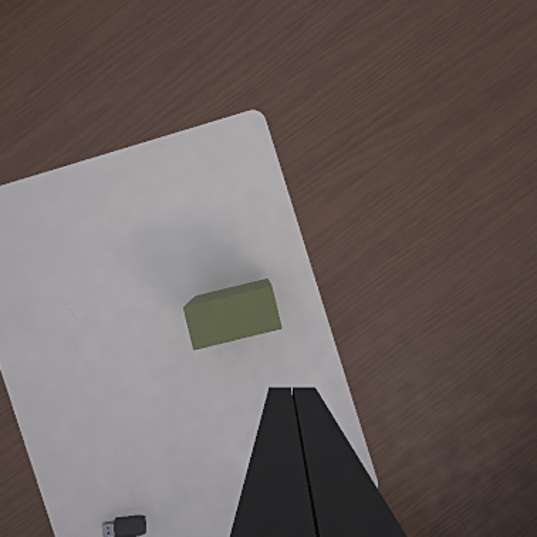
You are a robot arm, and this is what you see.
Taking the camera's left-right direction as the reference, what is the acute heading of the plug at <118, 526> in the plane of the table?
5 degrees
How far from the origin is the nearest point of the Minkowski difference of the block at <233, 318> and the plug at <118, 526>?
190 millimeters
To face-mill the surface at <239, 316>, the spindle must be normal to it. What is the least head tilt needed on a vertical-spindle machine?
0 degrees
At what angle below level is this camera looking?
85 degrees
